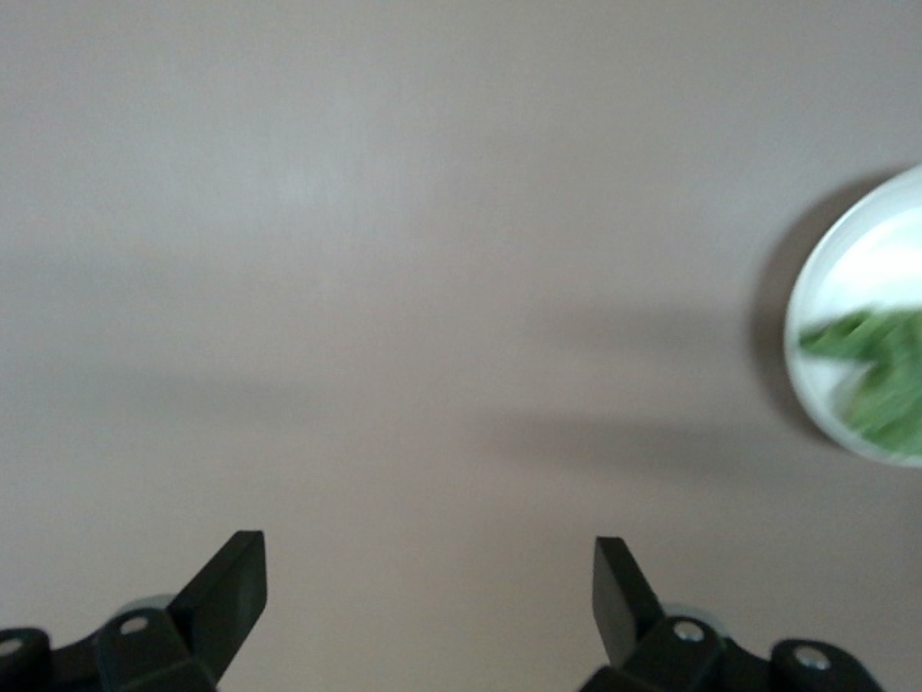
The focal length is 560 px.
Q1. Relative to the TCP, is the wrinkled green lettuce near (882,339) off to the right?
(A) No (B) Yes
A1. (B) Yes

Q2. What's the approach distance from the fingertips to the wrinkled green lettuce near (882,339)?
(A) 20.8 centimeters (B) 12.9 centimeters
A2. (A) 20.8 centimeters

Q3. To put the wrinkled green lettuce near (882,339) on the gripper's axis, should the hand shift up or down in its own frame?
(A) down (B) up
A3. (B) up

